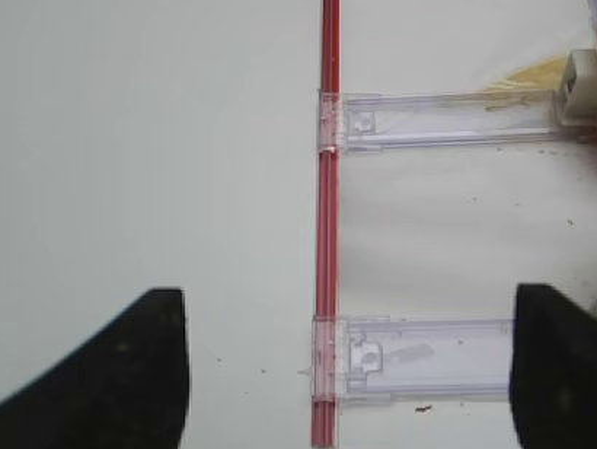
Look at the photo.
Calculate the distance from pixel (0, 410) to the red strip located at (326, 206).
29.9 centimetres.

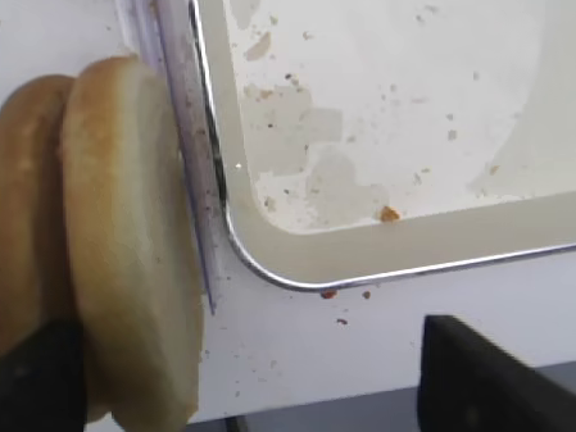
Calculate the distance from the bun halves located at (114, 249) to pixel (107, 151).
1.9 centimetres.

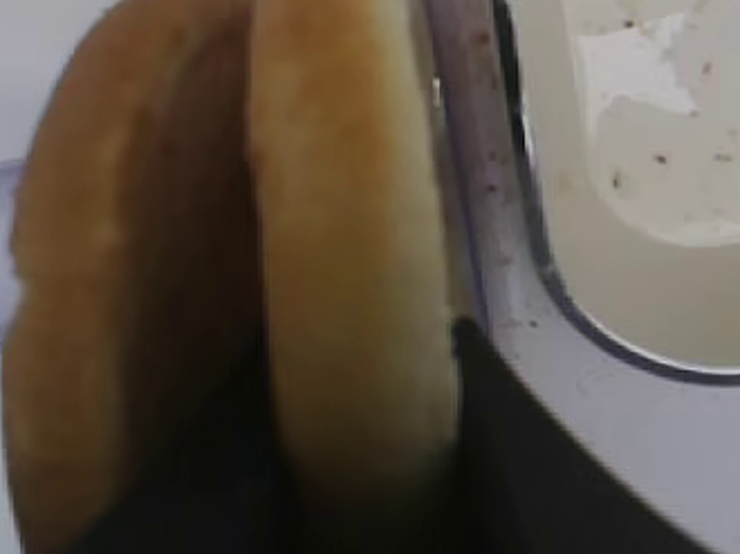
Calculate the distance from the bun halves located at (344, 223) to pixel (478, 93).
9.6 centimetres.

